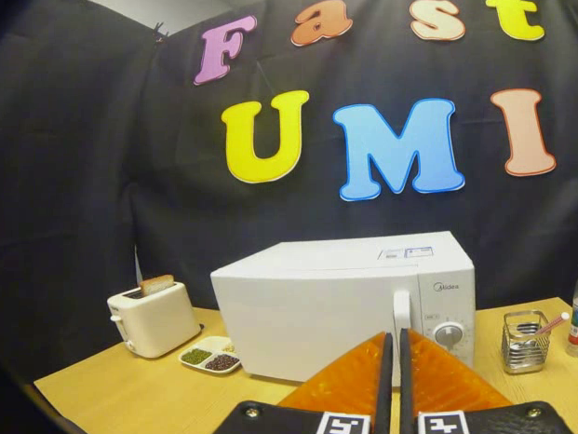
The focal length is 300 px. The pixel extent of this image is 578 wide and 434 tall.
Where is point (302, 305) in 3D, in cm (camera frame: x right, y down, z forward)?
(1.4, 14.6, 42.9)

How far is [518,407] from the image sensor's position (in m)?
0.05

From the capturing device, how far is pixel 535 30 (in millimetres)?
569

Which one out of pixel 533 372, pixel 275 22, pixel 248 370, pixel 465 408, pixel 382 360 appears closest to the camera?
pixel 465 408

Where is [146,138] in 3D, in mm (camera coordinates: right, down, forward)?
(-639, -357, 1166)

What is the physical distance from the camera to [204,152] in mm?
1041

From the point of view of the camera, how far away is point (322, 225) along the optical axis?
0.86m

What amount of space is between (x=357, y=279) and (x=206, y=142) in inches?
33.78

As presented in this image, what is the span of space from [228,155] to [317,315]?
73.7 cm

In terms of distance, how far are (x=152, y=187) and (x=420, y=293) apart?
1.10 m

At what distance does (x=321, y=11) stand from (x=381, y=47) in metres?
0.34

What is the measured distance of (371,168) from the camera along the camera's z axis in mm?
797

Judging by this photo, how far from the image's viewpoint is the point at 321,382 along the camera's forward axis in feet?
0.33

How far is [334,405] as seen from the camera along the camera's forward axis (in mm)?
83

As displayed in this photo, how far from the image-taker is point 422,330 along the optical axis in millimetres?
356

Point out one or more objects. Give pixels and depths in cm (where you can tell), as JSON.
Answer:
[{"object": "small white dish", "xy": [210, 355], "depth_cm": 62.4}, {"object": "white toaster", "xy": [153, 318], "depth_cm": 64.1}, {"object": "vertical handle", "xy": [401, 308], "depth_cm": 34.7}, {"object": "wooden table", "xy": [121, 405]}, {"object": "clear holder", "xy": [524, 341]}, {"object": "white microwave", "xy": [344, 303], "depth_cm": 40.1}]

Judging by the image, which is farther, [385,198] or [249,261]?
[385,198]

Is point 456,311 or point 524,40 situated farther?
point 524,40
